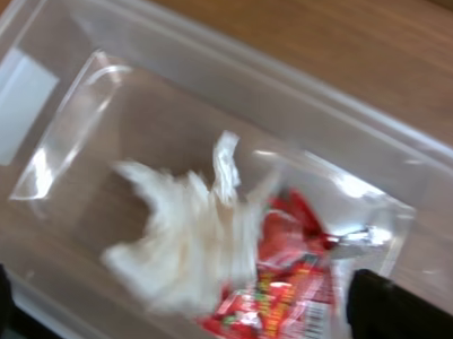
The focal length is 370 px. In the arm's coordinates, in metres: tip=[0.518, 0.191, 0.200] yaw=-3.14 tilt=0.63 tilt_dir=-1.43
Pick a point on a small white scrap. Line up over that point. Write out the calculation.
Small white scrap: pixel (192, 255)
Going straight down, the gripper lands at: (200, 241)
Offset right in the picture ≈ -0.006 m
Offset up in the picture ≈ -0.010 m
Picture right, in the arm's axes = (cos(yaw), sin(yaw)) = (cos(-3.14), sin(-3.14)) = (-1.000, -0.002)
Picture up, in the arm's axes = (-sin(yaw), cos(yaw)) = (0.002, -1.000)
Move = offset right * picture right + offset up * picture up = -0.006 * (-1.000, -0.002) + (-0.010) * (0.002, -1.000) = (0.006, 0.010) m
Target = tip + move = (0.518, 0.191) + (0.006, 0.010) = (0.524, 0.201) m
Length of the move = sqrt(0.006^2 + 0.010^2) = 0.012 m
Lined up already (within 0.02 m)? 0.012 < 0.02, so yes
